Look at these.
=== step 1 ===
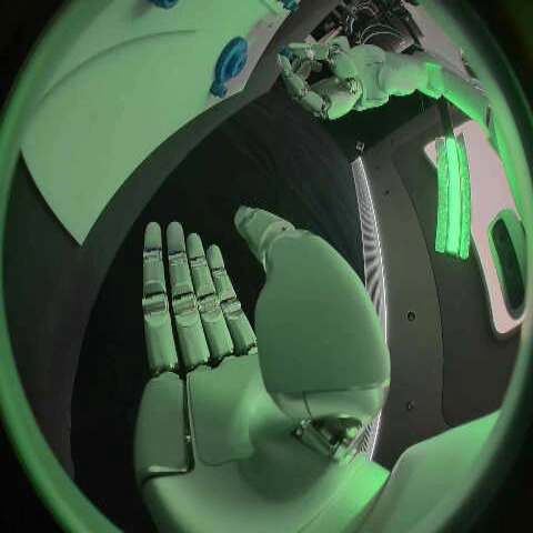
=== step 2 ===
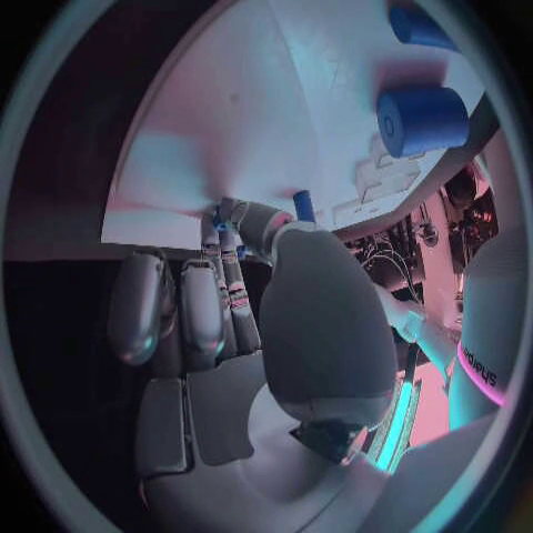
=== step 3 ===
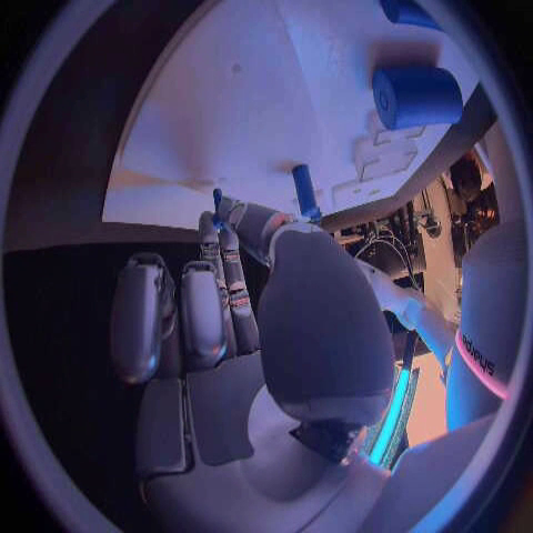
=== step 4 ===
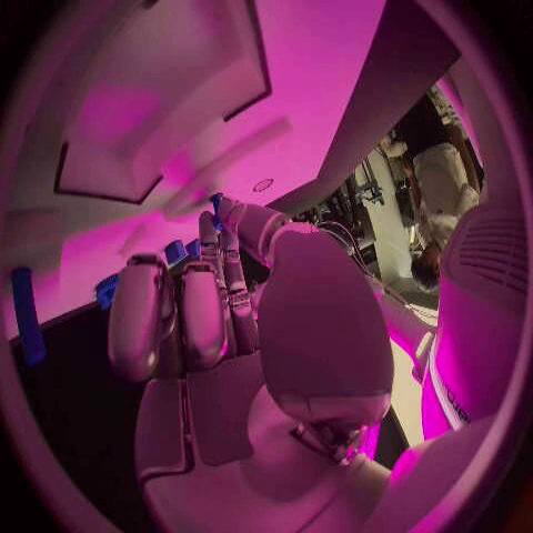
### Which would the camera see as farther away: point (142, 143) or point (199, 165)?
point (199, 165)

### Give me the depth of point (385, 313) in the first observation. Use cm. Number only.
122

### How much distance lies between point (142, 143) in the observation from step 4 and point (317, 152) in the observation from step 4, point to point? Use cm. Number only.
16

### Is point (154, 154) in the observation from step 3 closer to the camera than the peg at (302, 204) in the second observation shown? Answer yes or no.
yes

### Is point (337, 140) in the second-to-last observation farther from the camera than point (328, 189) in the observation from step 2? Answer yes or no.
no

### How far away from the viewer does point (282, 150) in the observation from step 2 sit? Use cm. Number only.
10

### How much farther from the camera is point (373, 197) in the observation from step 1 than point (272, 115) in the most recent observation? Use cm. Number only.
174

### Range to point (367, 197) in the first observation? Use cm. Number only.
190

